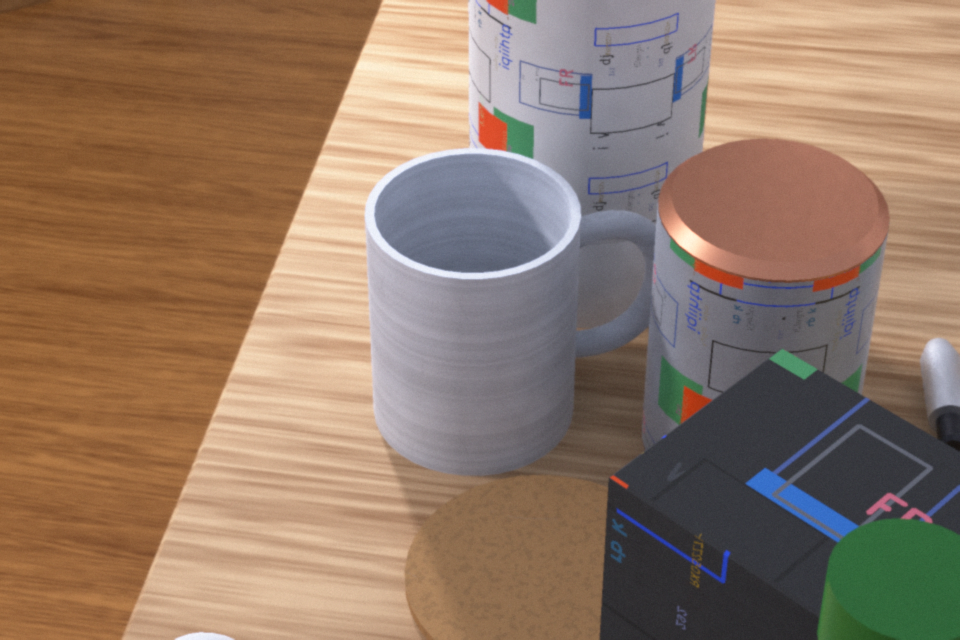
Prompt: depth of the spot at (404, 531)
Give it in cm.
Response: 69.6 cm

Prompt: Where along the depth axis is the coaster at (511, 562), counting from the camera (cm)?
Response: 67.9 cm

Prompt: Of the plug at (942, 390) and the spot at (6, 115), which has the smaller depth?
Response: The plug at (942, 390)

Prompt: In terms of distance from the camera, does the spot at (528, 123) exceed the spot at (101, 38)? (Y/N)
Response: N

